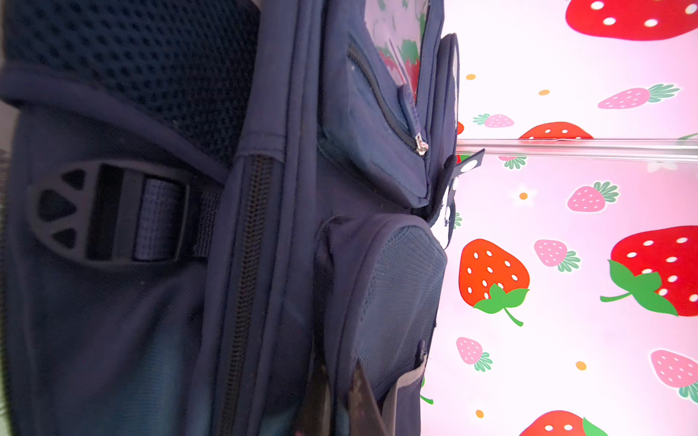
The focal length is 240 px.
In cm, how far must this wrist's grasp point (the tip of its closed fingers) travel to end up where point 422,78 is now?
19.0

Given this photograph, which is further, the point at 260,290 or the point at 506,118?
the point at 506,118

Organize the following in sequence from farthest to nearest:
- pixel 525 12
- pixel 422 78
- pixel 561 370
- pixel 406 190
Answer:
pixel 561 370 → pixel 525 12 → pixel 422 78 → pixel 406 190

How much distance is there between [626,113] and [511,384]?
24.20 inches

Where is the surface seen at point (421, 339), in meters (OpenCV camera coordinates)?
(0.072, 0.091, 0.214)

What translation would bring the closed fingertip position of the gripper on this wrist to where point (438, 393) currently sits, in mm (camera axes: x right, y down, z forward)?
(285, 390, 603)

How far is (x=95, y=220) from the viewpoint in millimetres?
64

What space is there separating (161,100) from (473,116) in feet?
2.354

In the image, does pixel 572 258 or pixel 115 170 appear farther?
pixel 572 258

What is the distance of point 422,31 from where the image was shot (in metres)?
0.189

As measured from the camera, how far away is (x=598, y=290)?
0.565 m

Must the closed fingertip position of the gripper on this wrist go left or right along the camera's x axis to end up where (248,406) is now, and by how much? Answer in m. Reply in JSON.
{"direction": "left", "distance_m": 0.028}

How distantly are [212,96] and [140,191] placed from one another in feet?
0.105

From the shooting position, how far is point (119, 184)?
0.213 ft

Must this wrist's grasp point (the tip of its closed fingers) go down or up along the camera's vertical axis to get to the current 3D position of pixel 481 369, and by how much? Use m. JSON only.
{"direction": "down", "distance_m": 0.301}

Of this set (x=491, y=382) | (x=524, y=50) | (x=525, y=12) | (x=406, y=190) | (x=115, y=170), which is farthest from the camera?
(x=491, y=382)

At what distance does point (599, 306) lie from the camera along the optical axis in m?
0.560

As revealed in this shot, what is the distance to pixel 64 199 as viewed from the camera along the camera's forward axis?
0.060 meters

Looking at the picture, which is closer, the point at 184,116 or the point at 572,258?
the point at 184,116

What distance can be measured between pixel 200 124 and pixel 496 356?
2.647 feet

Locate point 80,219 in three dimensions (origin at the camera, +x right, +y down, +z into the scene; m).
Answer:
(-0.065, -0.002, 0.061)

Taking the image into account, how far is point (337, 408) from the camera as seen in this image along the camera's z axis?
2.97 inches

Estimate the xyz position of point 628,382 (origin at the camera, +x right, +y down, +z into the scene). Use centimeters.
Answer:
(62.0, 30.5, 52.1)

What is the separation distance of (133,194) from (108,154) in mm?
11

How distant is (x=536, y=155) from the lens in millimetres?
663

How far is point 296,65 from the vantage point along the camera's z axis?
0.072 m

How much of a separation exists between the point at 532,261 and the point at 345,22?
0.760 metres
